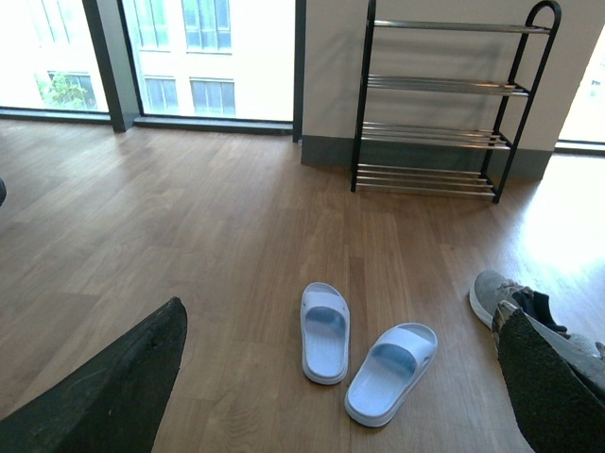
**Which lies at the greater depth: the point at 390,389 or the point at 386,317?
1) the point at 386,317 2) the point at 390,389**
1)

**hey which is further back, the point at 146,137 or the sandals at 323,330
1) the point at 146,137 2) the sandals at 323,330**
1)

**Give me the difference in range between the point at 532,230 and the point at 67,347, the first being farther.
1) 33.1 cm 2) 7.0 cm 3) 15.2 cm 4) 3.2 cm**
1)

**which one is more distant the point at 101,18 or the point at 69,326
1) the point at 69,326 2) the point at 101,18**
2)

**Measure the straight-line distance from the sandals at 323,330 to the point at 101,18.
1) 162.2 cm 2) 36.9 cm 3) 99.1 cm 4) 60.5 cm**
1)

